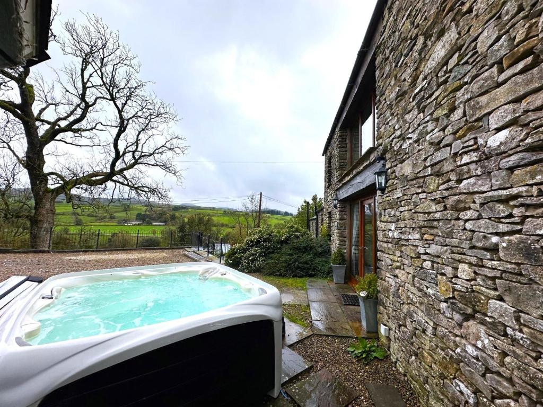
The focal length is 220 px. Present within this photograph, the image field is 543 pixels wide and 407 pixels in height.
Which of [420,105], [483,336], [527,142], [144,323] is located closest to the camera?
[527,142]

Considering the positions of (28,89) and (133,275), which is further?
(28,89)

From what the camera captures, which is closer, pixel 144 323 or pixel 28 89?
pixel 144 323

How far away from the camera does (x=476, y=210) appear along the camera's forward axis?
1.54 m

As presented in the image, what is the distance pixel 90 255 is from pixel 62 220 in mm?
2984

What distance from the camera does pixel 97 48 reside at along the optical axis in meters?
8.96

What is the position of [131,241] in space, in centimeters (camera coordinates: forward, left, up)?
(1176, 742, -203)

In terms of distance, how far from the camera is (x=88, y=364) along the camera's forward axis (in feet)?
4.37

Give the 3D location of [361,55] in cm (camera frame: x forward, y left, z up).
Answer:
(410, -166, 273)

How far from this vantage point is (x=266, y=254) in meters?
7.21

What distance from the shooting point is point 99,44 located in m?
8.91

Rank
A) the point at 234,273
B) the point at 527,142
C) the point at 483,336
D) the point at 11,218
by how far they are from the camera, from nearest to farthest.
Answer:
1. the point at 527,142
2. the point at 483,336
3. the point at 234,273
4. the point at 11,218

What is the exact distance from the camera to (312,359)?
259 cm

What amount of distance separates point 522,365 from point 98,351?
245 cm

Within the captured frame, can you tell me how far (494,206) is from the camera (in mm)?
1407

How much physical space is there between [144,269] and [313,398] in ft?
11.4

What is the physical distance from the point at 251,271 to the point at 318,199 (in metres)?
9.27

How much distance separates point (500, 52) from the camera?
54.2 inches

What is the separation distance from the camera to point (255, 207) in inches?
655

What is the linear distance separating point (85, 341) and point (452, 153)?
292 cm

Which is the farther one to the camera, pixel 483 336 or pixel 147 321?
pixel 147 321

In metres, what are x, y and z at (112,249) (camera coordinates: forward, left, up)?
(10.50, 7.53, -2.19)

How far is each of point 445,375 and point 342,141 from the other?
224 inches
